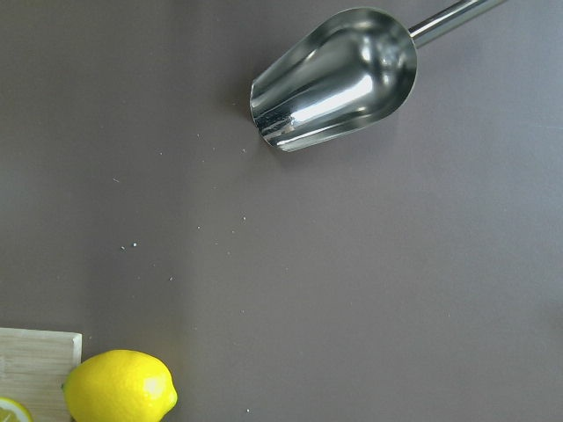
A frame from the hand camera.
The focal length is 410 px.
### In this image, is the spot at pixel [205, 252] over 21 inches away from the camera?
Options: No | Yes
No

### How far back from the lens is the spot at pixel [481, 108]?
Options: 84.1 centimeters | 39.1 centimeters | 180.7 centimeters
39.1 centimeters

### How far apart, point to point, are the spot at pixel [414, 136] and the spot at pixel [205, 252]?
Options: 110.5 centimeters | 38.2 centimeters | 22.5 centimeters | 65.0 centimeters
22.5 centimeters

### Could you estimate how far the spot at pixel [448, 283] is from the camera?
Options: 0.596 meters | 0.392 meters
0.392 meters

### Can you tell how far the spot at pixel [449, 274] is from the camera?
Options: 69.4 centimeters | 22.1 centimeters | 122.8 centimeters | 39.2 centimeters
39.2 centimeters

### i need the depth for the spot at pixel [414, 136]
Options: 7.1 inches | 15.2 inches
15.2 inches

